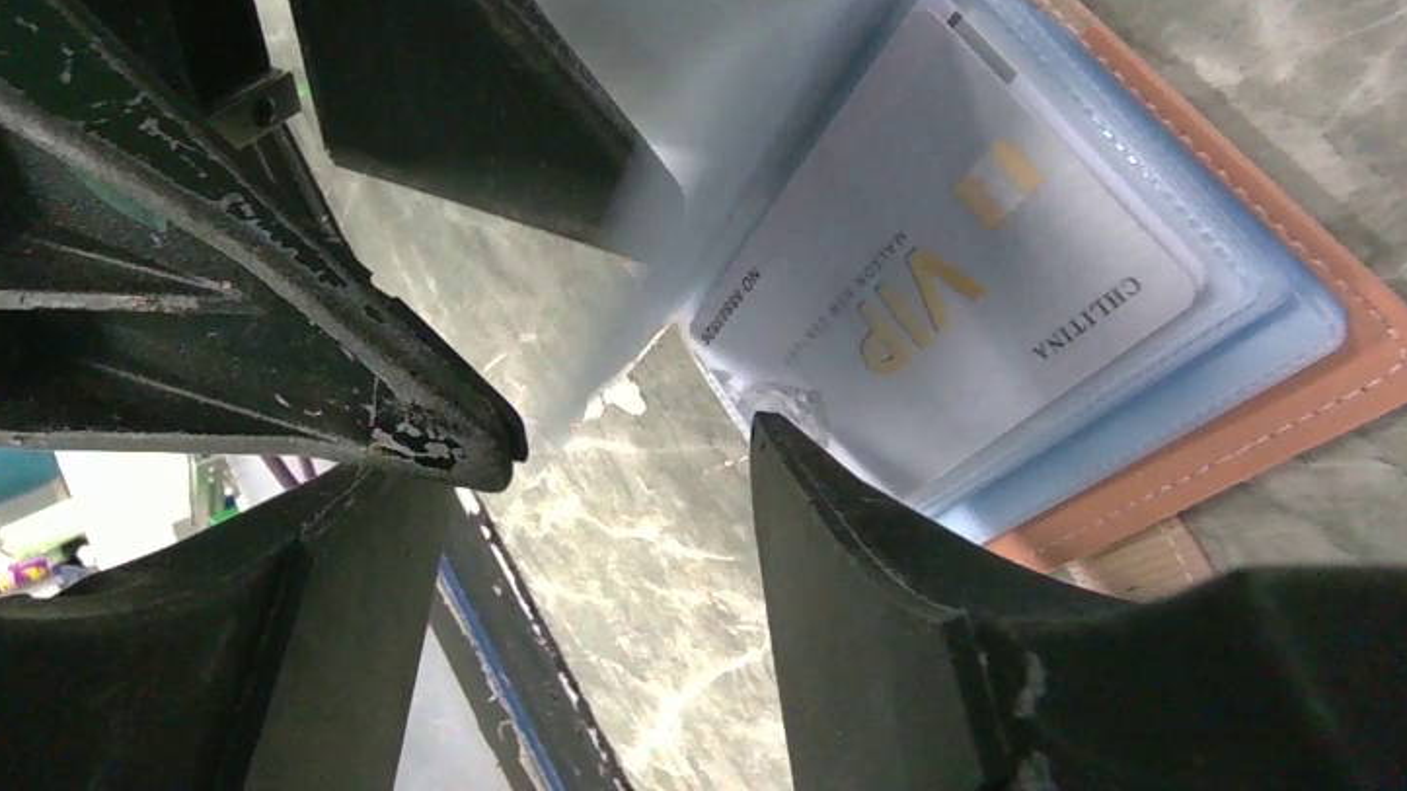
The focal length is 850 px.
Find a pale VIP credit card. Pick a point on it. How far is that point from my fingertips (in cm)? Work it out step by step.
Where the fingertips would meet: at (598, 426), depth: about 14.9 cm
Pale VIP credit card: at (951, 275), depth: about 12.7 cm
Forward = object depth - fingertip depth = 12.7 - 14.9 = -2.2 cm
Right of the fingertips: about 5.4 cm
Down from the fingertips: about -2.5 cm
Distance = sqrt(forward^2 + right^2 + down^2) = sqrt((-2.2)^2 + 5.4^2 + (-2.5)^2) = 6.3 cm
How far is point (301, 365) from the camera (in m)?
0.10
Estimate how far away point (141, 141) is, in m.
0.09
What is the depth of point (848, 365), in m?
0.15
